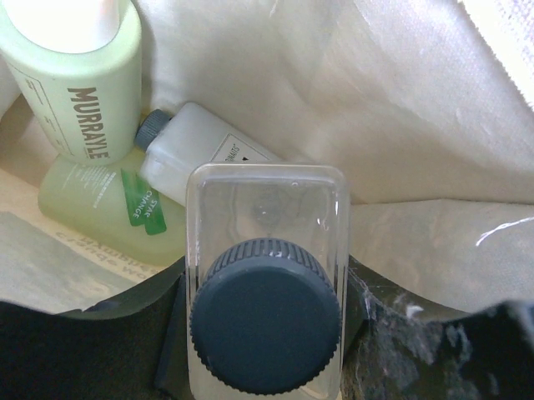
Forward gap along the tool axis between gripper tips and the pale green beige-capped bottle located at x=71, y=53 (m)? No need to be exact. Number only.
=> 0.07
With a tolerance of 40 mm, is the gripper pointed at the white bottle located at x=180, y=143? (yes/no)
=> no
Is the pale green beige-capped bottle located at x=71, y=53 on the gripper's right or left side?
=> left
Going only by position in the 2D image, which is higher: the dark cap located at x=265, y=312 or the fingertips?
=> the fingertips
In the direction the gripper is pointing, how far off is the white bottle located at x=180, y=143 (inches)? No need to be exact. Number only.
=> 4
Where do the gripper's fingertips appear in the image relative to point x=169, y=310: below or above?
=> above
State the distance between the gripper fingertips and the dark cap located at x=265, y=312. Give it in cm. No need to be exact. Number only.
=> 7
